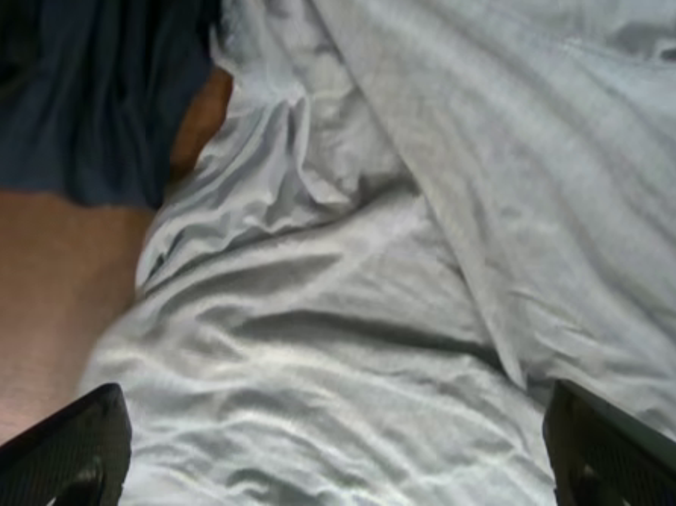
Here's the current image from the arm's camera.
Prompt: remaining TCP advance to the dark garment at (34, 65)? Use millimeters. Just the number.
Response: 127

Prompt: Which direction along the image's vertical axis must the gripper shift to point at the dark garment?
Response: up

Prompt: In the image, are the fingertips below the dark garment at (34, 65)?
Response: yes

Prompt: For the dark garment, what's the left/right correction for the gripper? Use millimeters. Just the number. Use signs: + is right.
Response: -118

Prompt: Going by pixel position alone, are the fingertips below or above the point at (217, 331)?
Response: below

